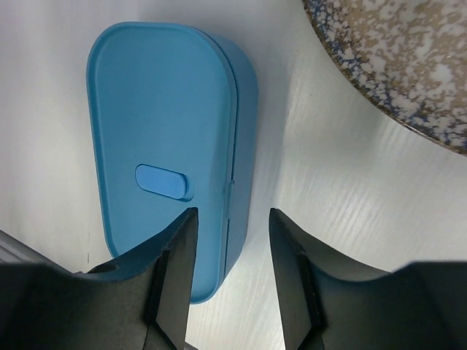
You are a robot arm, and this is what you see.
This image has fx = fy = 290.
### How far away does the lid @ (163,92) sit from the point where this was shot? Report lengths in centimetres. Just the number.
16.4

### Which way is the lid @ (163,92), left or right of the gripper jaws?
left

